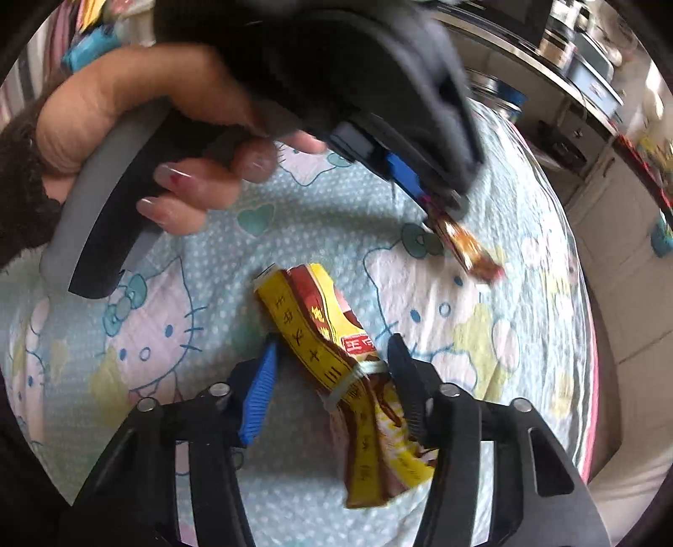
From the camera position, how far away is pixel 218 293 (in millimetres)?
135

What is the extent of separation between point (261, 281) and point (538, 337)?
0.624 feet

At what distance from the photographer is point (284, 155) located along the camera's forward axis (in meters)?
0.21

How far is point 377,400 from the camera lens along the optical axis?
9.2 cm

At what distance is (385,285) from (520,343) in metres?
0.10

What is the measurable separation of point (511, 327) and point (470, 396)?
104 millimetres

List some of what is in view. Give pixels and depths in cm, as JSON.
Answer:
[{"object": "flat yellow packet", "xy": [336, 336], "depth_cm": 10.7}, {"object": "bed", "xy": [252, 235], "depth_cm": 15.8}]

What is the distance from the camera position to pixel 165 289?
0.13 m

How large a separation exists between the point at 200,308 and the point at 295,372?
63 mm

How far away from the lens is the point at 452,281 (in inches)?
6.06

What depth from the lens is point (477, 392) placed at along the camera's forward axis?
11.8cm

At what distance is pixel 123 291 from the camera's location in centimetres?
12.6

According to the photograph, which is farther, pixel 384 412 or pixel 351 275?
pixel 351 275

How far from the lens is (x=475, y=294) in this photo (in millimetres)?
150

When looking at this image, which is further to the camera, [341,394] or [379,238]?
[379,238]

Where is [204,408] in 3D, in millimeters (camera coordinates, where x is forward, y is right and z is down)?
(66, -41, 41)

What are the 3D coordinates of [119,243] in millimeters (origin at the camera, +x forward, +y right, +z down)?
(64, -72, -11)

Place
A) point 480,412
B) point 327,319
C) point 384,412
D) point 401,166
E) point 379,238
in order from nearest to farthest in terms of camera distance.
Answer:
point 480,412, point 384,412, point 327,319, point 401,166, point 379,238
